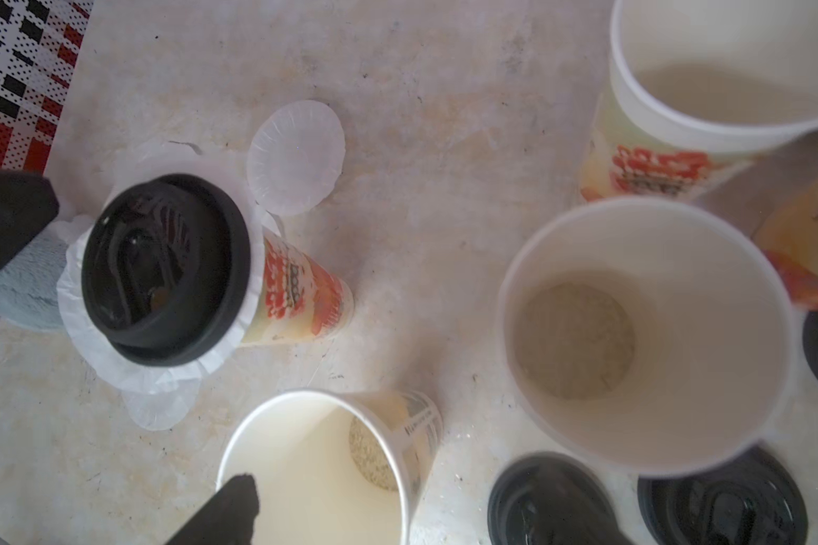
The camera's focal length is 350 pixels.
Could you tell me the side and height adjustment to line the gripper up with the loose lid at (510, 516) (centimetres)?
right: 8.7 cm, then down: 16.0 cm
What's the along-axis gap between the gripper tips and the loose lid at (510, 516) (centimetres)?
10.6 cm
